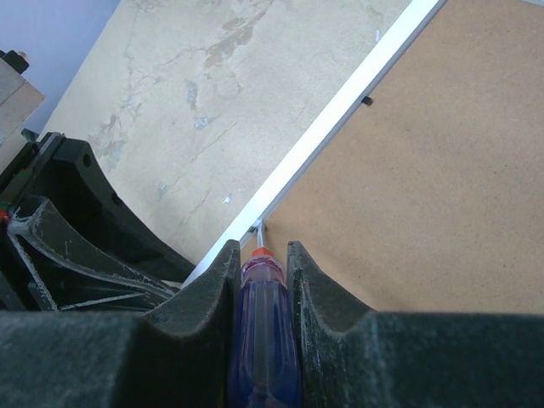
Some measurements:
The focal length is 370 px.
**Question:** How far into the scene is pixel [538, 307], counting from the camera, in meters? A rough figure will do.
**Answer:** 0.14m

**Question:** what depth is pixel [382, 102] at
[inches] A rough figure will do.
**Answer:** 8in

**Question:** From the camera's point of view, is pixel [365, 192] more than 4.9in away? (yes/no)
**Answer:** yes

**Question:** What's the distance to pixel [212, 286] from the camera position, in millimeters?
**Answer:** 95mm

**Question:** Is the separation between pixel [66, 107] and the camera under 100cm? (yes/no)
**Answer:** yes

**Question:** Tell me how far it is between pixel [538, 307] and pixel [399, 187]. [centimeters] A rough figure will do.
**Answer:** 8cm

